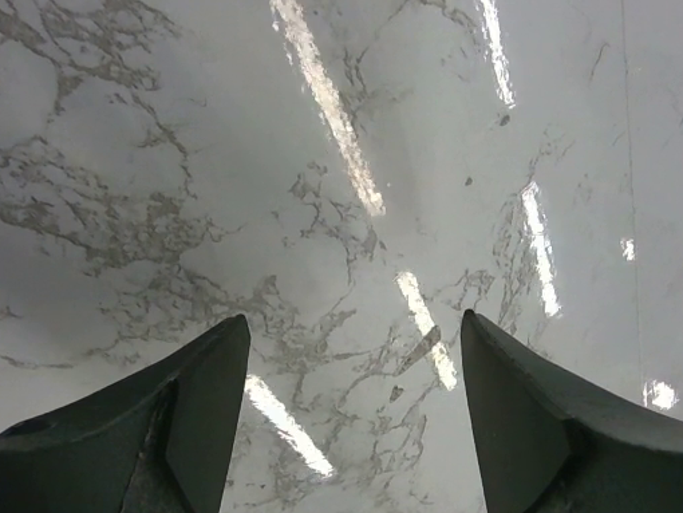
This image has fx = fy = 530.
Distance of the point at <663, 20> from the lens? ~17.8 cm
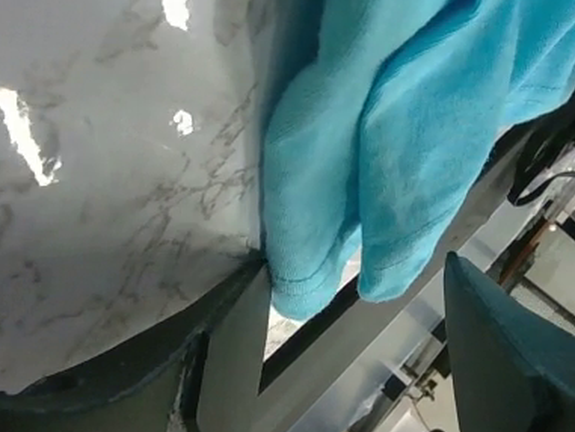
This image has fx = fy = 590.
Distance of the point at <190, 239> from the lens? ~11.8 cm
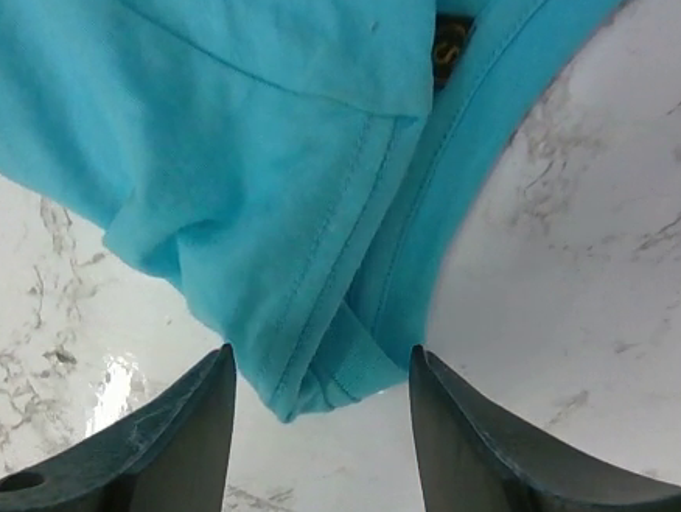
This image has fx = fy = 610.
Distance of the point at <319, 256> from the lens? ~15.2 cm
